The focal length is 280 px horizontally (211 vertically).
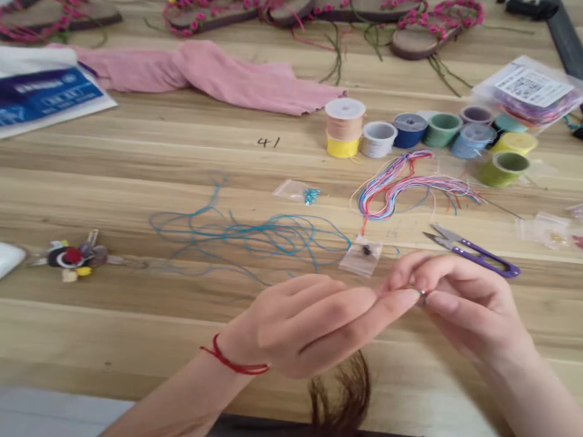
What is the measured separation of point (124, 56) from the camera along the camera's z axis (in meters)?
0.571

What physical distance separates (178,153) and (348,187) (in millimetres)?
259

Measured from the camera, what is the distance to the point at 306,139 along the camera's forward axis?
450mm

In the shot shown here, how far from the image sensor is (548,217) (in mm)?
318

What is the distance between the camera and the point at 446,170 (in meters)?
0.379

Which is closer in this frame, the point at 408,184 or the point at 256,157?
the point at 408,184

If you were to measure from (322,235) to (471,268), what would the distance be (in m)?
0.193

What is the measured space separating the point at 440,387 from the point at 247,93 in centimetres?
58.3

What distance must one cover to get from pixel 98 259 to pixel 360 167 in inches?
14.33

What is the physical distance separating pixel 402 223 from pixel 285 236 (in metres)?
0.148

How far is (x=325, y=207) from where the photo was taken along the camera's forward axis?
369mm

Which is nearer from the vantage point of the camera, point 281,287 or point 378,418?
point 281,287

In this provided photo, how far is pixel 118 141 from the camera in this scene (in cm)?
48.7

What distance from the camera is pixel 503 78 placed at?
324mm

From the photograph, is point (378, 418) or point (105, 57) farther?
point (105, 57)

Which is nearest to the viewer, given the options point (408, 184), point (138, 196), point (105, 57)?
point (408, 184)

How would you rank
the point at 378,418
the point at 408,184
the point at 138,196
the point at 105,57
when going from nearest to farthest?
the point at 378,418 < the point at 408,184 < the point at 138,196 < the point at 105,57

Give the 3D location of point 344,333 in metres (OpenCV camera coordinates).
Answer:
(0.024, 0.069, 0.119)

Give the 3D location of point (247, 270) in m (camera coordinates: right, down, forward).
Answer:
(-0.050, 0.080, 0.331)

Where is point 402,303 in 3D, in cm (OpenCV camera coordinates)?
(5.7, 5.8, 13.3)

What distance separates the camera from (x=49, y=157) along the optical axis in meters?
0.482

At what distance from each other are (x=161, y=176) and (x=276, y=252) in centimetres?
22.6

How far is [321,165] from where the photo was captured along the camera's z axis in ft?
1.356
